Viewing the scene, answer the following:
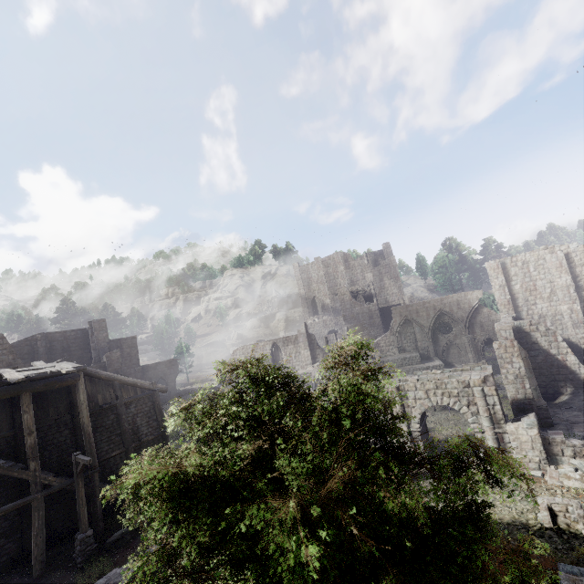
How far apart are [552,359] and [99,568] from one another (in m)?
30.1

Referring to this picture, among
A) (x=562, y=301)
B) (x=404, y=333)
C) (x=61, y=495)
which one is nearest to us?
(x=61, y=495)

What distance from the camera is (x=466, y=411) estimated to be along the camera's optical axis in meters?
16.5

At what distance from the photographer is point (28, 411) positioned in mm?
14148

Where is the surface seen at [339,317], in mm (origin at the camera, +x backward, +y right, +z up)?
(-55812, 9157, -4796)

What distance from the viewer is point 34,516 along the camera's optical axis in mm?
13367

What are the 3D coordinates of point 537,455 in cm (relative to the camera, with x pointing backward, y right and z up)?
(-1455, 1221, -816)

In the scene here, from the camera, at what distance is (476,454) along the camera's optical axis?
579 centimetres

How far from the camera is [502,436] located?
15664 millimetres

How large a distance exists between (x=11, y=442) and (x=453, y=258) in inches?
2957

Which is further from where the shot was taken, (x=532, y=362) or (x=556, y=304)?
(x=556, y=304)

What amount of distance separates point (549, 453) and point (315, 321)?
144 ft

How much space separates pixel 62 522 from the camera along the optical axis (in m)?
15.6

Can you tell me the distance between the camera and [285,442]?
779cm

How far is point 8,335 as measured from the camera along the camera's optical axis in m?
74.4

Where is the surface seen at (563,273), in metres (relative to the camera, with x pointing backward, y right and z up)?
(-28.39, 26.39, 1.82)

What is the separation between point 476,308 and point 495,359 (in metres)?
12.8

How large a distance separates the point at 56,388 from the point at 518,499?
2302 centimetres

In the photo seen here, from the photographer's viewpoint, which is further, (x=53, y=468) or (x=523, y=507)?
(x=53, y=468)

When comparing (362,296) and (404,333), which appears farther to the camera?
(362,296)

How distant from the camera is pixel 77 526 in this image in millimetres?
16031

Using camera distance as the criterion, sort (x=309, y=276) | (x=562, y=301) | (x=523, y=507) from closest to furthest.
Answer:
(x=523, y=507) < (x=562, y=301) < (x=309, y=276)

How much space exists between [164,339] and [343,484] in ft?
242
